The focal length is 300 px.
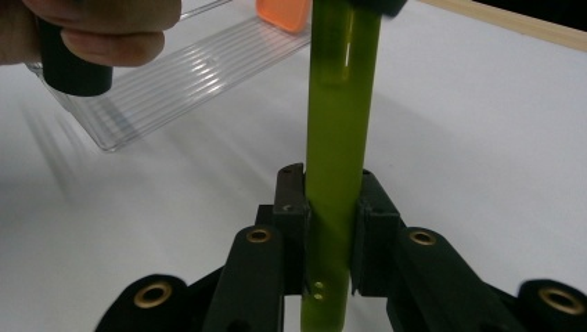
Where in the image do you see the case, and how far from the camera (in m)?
[342,104], 0.071 m

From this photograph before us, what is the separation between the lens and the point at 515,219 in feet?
0.586

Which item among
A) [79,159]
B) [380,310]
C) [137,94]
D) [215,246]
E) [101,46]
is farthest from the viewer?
[137,94]

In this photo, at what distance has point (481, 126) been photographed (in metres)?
0.230

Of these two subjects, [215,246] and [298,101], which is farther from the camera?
[298,101]

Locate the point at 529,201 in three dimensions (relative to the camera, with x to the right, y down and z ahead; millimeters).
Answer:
(147, 22, 186)

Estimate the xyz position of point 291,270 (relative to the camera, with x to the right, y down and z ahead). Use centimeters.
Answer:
(0.0, 2.6, 7.5)

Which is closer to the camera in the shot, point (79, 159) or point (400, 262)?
point (400, 262)

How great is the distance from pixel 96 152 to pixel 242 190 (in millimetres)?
128

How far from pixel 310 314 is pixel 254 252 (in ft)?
0.138

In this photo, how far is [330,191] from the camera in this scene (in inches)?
3.06

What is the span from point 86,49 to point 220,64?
191 millimetres

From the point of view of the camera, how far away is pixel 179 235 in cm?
18.5

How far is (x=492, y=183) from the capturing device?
0.644 ft

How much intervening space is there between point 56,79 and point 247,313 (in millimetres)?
151

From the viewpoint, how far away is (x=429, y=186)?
0.197 m

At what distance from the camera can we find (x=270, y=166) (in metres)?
0.216

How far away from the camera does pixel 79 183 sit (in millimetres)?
217
